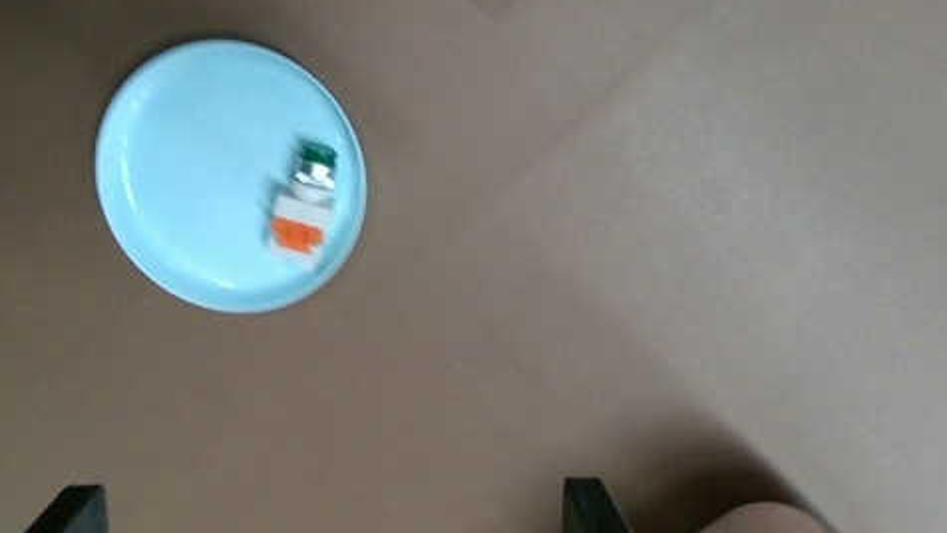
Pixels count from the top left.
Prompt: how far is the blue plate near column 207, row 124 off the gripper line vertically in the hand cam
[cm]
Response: 8.7 up

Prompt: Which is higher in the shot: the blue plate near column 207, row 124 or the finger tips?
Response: the blue plate near column 207, row 124

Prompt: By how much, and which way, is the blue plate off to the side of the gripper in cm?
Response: 11.2 left

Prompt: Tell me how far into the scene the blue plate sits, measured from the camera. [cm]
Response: 51.9

